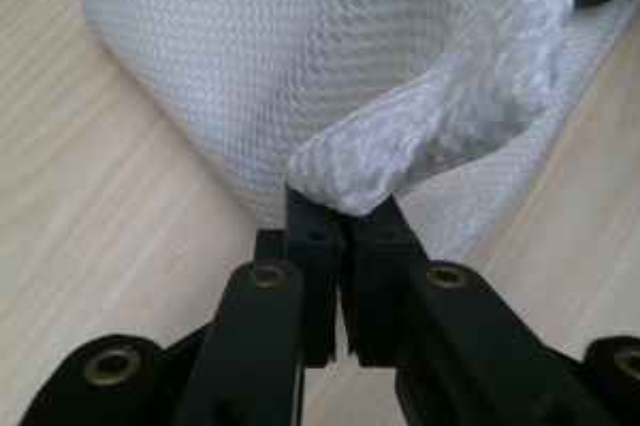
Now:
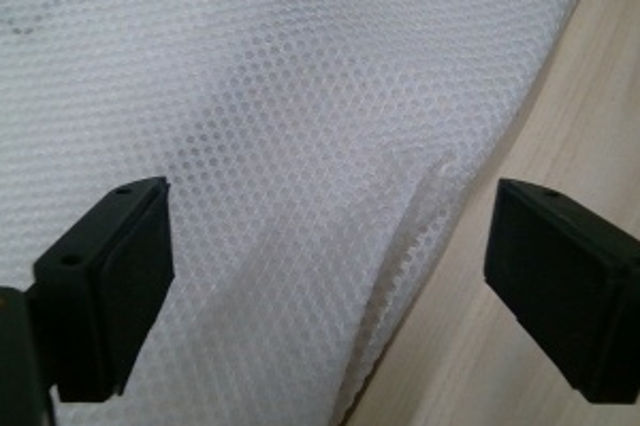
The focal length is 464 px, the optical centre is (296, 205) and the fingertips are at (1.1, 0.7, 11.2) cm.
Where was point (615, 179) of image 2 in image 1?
[604, 185]
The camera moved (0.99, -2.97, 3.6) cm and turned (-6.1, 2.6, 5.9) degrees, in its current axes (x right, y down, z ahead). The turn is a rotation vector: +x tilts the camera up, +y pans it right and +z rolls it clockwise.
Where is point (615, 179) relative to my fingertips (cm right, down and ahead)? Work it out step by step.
Match in image 1: (604, 185)
Lens distortion: small
Corrected for the turn = (604, 185) rotated by (6.1, -2.6, -5.9) degrees = (572, 106)
Disparity in y = 106 - 179 = -73 px
Pixels from centre = 106 - 205 = -99 px
Depth = (focal length × move down - pixels from centre × move ahead) / disparity = (464 × (-2.97) - (-99) × 3.6) / (-73) = (-1378.08 - (-356.4)) / (-73) = -1021.68 / (-73) = 14.0 cm
Right of the camera = (x - centre x) × depth / focal length = (615 - 296) × 14.0 / 464 = 9.6 cm
Down from the camera = (y - centre y) × depth / focal length = (179 - 205) × 14.0 / 464 = -0.8 cm
Offset = (right, down, depth) - fingertips = (9.6, -0.8, 14.0) - (1.1, 0.7, 11.2) = (8.5, -1.5, 2.8) cm
Would closing now pinch that exact spot? no
